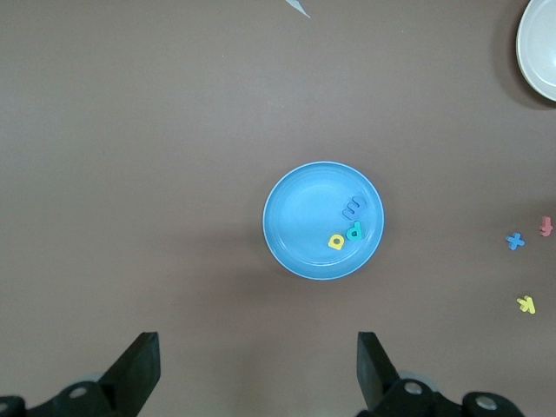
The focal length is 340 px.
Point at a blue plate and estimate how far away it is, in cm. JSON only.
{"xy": [321, 200], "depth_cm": 56.0}
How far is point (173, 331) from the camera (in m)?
0.61
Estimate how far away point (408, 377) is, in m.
0.62
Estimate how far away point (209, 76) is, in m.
0.53
